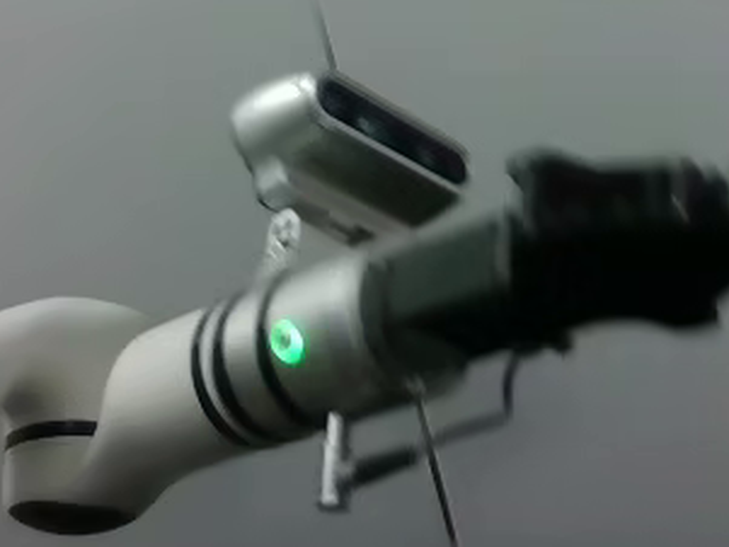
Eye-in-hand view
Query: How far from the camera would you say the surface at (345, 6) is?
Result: 69.8 centimeters
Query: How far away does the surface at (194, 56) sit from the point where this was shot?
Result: 68.8 centimeters
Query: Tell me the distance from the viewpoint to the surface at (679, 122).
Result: 72.5 centimeters
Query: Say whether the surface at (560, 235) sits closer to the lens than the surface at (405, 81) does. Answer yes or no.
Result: Yes
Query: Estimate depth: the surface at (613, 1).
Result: 71.8 centimeters
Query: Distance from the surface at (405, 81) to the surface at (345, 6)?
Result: 4.6 centimeters
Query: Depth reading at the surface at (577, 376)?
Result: 72.1 centimeters
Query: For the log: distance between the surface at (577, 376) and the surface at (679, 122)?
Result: 13.7 centimeters
